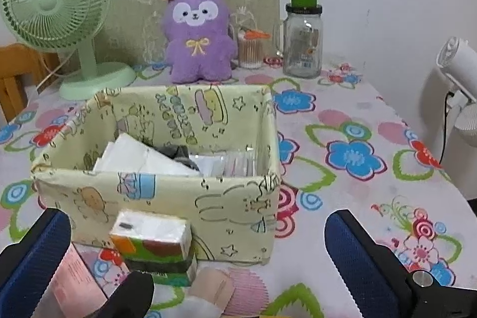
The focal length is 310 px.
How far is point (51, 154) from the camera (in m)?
0.248
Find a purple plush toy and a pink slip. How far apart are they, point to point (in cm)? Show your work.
Purple plush toy: at (197, 34), depth ~ 56.8 cm
Pink slip: at (77, 287), depth ~ 21.8 cm
Difference across the image ~ 32.2 cm
Depth difference = 56.8 - 21.8 = 35.0 cm
Total distance = sqrt(difference across the image**2 + depth difference**2) = sqrt(32.2**2 + 35.0**2) = 47.6 cm
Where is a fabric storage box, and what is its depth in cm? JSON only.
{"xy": [160, 207], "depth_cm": 21.2}
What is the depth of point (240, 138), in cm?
34.0
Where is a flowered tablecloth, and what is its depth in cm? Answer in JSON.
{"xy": [349, 157], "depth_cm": 34.9}
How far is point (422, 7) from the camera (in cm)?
58.8
